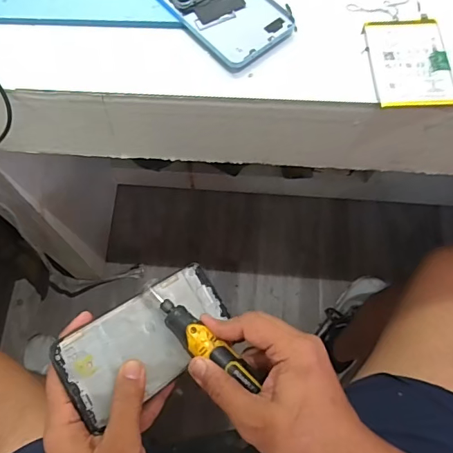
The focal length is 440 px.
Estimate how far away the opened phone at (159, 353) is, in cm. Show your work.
Opposite edges: (68, 394), (224, 303)
Physical span parallel to the image plane ≈ 15.2 cm
Span in the image = √((224 − 68)² + (394 − 303)²) = 181 px
Depth = focal length × physical span ÷ span in the image = 440 × 15.2 ÷ 181 = 37.0 cm
